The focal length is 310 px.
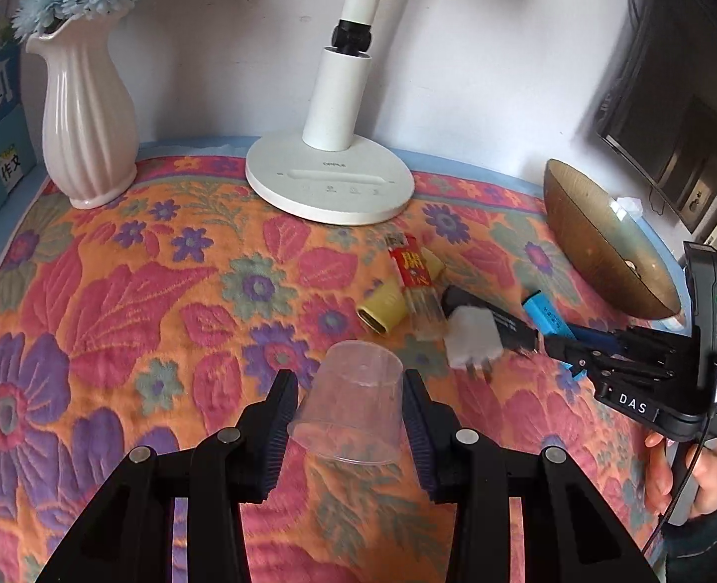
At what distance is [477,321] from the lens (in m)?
0.17

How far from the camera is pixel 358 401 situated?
3.68 inches

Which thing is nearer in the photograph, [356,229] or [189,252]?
[189,252]

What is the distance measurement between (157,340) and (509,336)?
0.22 metres

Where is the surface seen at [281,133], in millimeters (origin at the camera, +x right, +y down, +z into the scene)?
(-77, -163, 277)

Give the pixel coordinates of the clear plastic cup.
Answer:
(352, 411)

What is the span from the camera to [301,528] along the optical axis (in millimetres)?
102

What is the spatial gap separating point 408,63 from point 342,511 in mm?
411

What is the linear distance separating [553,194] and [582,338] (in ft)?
0.54

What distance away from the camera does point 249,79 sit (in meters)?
0.26

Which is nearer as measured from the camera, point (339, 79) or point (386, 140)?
point (339, 79)

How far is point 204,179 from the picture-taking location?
0.736 feet

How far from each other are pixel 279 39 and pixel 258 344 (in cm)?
30.6

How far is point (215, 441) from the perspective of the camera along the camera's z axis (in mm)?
66

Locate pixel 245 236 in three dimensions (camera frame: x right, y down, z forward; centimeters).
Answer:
(-7.7, -3.8, 19.7)

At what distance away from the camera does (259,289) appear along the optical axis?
0.17m

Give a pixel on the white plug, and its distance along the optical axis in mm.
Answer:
[471,337], 160 mm

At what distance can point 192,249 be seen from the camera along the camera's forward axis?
178 millimetres

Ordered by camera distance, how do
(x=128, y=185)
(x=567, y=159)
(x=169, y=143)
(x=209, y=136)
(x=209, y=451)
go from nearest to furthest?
(x=209, y=451), (x=128, y=185), (x=169, y=143), (x=209, y=136), (x=567, y=159)
